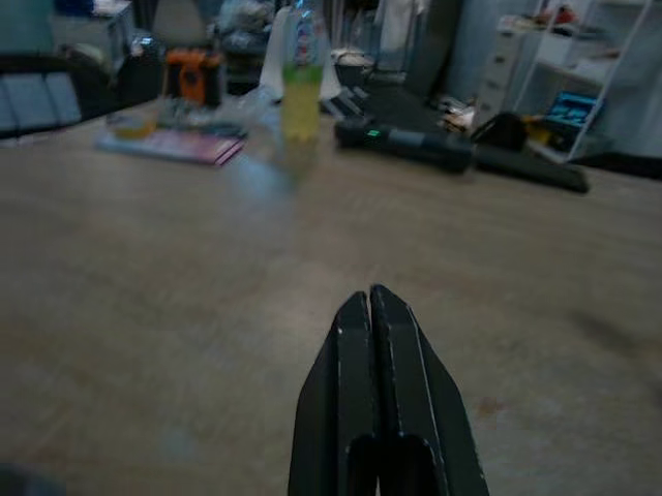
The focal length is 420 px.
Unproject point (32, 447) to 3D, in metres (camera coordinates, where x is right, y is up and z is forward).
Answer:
(-0.135, -0.089, 0.190)

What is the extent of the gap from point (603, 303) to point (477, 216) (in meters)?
0.143

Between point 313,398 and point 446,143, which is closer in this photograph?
point 313,398

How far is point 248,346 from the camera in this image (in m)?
0.252

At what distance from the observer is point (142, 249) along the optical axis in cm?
32.6

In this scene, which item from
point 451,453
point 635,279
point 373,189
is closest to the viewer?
point 451,453

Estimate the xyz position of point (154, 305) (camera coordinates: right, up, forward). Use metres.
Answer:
(-0.117, -0.037, 0.274)

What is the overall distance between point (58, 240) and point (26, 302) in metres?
0.076

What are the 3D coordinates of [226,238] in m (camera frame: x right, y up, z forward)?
(-0.090, 0.008, 0.350)

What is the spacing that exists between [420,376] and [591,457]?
0.196 metres

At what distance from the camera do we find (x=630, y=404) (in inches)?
9.52

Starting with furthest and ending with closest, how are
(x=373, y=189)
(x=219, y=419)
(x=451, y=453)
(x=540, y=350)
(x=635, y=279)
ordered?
1. (x=373, y=189)
2. (x=635, y=279)
3. (x=540, y=350)
4. (x=219, y=419)
5. (x=451, y=453)

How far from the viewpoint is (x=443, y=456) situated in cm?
6.4

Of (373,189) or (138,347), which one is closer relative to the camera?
(138,347)

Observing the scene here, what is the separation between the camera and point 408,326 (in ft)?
0.282

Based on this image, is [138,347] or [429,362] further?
[138,347]

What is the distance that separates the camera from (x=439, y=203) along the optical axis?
17.63 inches

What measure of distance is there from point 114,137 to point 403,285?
40.2 centimetres

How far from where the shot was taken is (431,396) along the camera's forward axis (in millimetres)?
72

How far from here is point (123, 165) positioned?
1.489ft

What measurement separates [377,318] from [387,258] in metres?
0.259

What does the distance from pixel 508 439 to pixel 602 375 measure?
89mm

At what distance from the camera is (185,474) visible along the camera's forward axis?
18.6 centimetres
